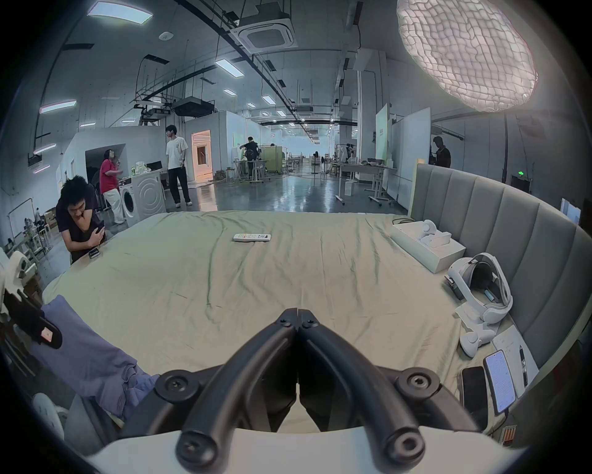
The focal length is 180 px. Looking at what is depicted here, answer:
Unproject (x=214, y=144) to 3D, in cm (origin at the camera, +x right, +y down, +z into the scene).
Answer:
(-336.8, -381.8, 610.1)

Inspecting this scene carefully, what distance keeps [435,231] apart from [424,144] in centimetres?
245.8

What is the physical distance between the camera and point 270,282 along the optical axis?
18.91 inches

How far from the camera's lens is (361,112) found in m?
4.636

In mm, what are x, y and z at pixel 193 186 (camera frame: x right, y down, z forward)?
(-3759, -1845, 5570)

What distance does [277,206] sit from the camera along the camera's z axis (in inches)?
122.24

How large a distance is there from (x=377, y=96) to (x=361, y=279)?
674.5 cm

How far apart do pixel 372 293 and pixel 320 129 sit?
718.4 cm

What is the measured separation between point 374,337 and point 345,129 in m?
7.371

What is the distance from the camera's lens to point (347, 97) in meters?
5.279

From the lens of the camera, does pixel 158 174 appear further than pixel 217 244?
Yes

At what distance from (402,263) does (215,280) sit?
24.45 inches

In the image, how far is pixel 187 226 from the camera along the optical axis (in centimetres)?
87.9

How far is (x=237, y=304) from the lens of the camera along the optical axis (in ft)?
1.314

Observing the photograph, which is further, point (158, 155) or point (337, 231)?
point (158, 155)

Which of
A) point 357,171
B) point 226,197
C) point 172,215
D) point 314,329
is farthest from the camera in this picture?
point 226,197

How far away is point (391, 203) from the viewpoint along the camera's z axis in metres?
3.331

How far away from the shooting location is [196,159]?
6.383 m

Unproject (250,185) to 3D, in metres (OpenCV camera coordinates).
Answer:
(-1.386, -1.558, 5.081)

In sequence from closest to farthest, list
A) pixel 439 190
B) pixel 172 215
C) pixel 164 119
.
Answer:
pixel 439 190
pixel 172 215
pixel 164 119

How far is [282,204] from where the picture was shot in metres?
3.225

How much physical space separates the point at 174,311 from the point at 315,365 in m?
0.446

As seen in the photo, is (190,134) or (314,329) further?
(190,134)
